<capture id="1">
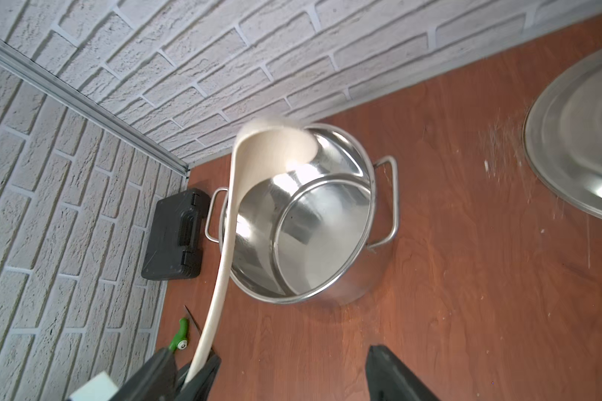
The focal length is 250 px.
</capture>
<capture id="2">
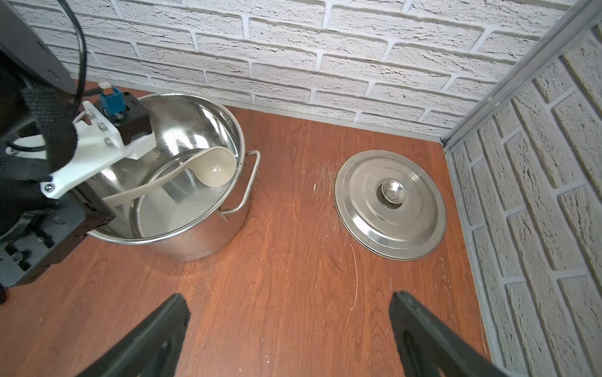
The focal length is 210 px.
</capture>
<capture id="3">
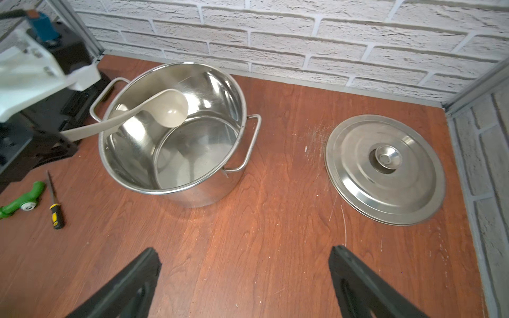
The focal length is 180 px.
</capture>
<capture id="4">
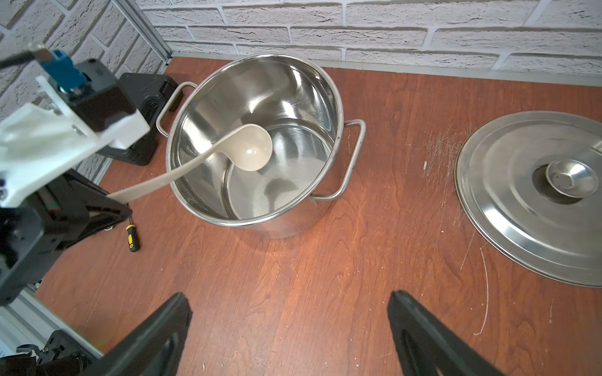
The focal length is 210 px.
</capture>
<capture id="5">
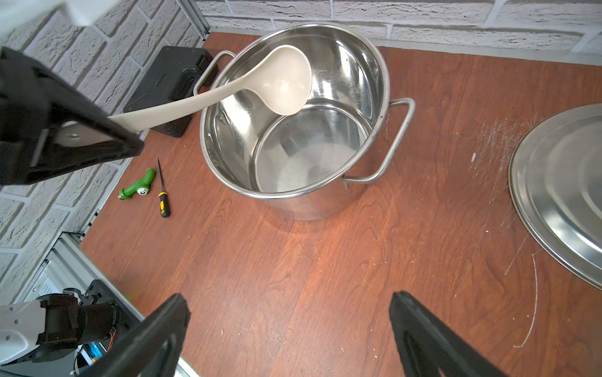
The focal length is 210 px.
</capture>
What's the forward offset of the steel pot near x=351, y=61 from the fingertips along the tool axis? About 12.4in.
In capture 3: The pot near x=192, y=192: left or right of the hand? Left, that's it.
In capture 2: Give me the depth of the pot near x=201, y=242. The pot near x=201, y=242 sits about 13.3in away.
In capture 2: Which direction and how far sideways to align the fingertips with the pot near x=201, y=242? Roughly 5.7in to the left.
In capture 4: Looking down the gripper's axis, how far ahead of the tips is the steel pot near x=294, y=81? Something like 13.4in.
